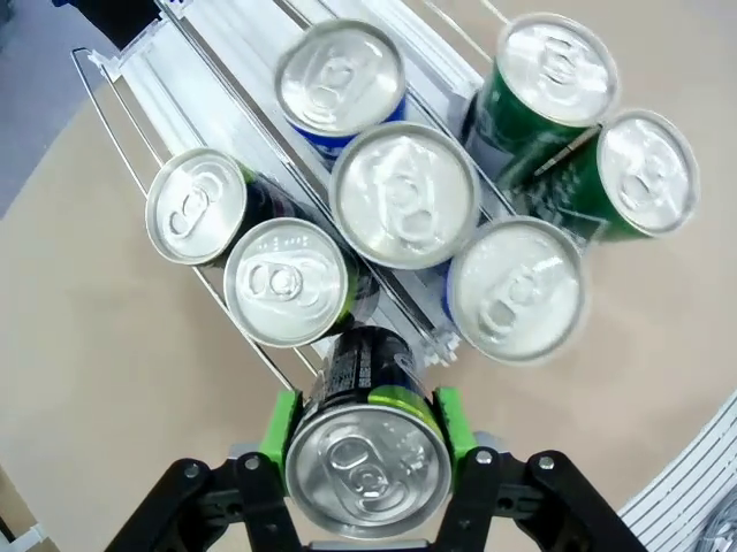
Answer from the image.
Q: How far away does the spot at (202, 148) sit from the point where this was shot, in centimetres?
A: 16.5
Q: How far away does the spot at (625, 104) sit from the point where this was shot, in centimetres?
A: 26.5
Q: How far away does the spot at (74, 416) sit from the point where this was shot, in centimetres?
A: 31.1
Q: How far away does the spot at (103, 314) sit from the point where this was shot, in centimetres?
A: 30.5
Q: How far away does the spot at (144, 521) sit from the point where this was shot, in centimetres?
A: 7.5
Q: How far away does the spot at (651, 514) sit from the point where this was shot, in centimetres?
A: 26.9
